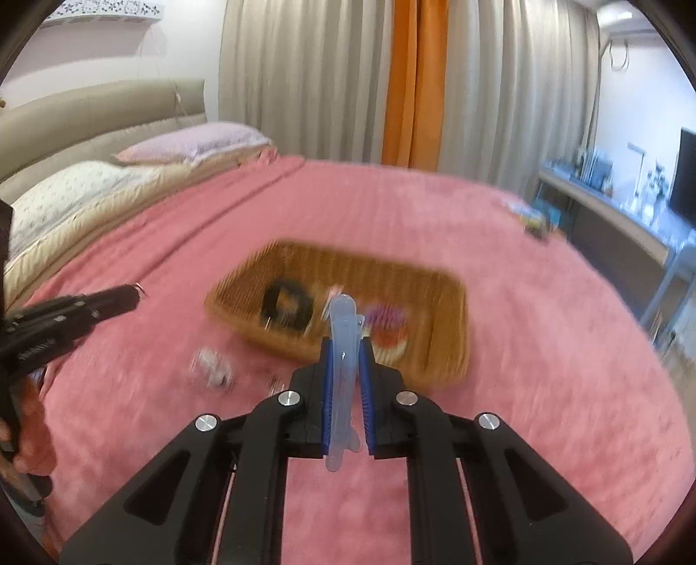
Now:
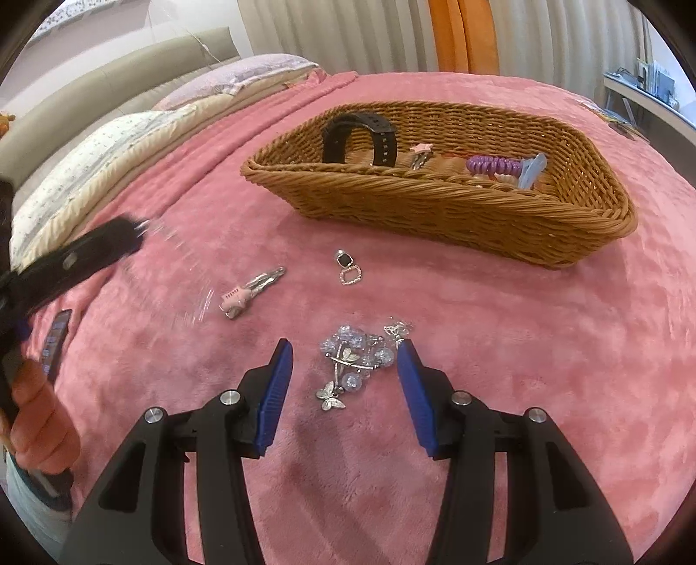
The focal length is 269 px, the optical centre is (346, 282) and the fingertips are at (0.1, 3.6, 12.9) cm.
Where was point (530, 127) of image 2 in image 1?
[421, 281]
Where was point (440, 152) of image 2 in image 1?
[350, 293]
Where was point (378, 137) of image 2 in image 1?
[300, 307]
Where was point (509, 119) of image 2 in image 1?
[407, 274]
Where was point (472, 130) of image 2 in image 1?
[376, 278]
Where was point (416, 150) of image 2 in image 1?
[330, 292]
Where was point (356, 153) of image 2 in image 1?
[285, 299]
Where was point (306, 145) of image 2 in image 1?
[251, 279]
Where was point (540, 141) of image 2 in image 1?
[427, 293]
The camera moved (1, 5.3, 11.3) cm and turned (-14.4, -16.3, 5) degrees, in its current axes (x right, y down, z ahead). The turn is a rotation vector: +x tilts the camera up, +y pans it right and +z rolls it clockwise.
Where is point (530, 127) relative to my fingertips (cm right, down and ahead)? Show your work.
In image 1: (421, 281)
Lens distortion: too large to triangulate
Depth ≈ 18.5 cm
Right of the camera ≈ 18.1 cm
Down from the camera ≈ -15.4 cm
From the fingertips = (right, down, depth) - fingertips = (18.1, -15.4, 18.5) - (0.1, 3.6, 12.9) = (18.0, -19.0, 5.6) cm
Would the fingertips close on that exact spot? no
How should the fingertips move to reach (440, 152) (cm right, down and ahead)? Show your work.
In image 1: (350, 293)
Lens distortion: too large to triangulate
Depth ≈ 25.0 cm
Right of the camera ≈ 10.0 cm
Down from the camera ≈ -13.9 cm
From the fingertips = (right, down, depth) - fingertips = (10.0, -13.9, 25.0) - (0.1, 3.6, 12.9) = (9.9, -17.5, 12.1) cm
Would the fingertips close on that exact spot? no
